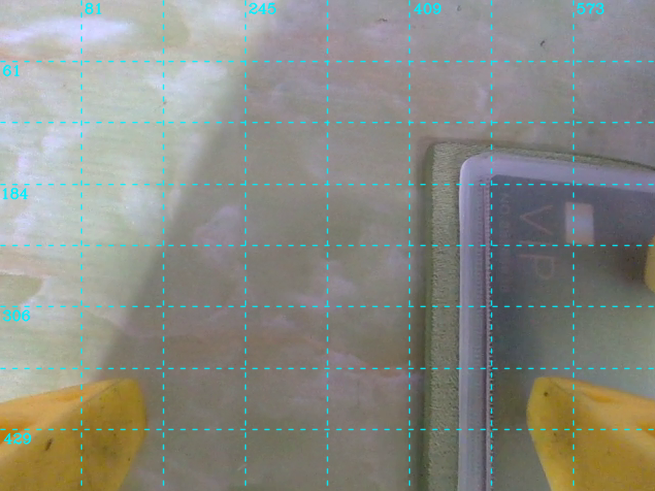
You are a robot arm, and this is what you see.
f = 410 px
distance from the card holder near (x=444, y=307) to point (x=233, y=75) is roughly 0.083 metres
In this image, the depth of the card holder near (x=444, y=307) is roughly 0.108 metres.
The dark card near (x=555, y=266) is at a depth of 0.107 metres.
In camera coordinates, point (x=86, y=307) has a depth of 0.094 metres.
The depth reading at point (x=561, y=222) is 0.108 metres.
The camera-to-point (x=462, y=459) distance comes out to 0.105 metres.
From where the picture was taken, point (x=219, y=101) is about 0.105 metres away.
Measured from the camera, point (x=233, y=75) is 0.106 metres away.
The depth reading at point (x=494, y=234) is 0.106 metres.
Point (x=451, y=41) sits 0.119 metres from the camera.
